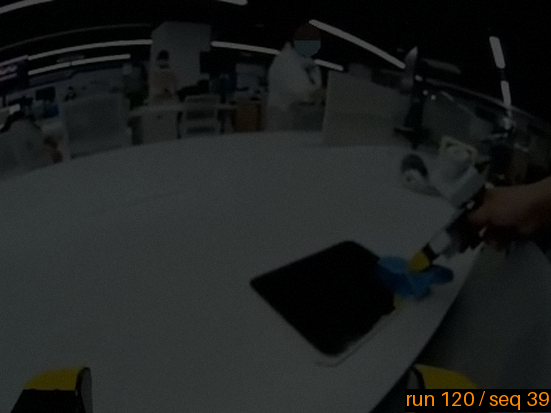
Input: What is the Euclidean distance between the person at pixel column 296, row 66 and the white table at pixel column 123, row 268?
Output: Approximately 1699 millimeters.
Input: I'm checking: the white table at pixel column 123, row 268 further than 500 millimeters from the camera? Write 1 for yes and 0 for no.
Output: 0
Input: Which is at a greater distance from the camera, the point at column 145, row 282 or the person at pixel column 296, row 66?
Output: The person at pixel column 296, row 66.
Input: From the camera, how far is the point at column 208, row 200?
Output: Approximately 608 millimeters.
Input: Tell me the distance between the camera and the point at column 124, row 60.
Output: Approximately 4455 millimeters.
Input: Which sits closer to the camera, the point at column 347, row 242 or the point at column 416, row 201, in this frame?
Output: The point at column 347, row 242.
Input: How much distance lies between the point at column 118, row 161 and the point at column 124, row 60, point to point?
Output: Approximately 5152 millimeters.
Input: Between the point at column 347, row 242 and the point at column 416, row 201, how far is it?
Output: Approximately 427 millimeters.
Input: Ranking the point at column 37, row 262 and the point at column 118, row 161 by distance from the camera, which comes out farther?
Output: The point at column 118, row 161.
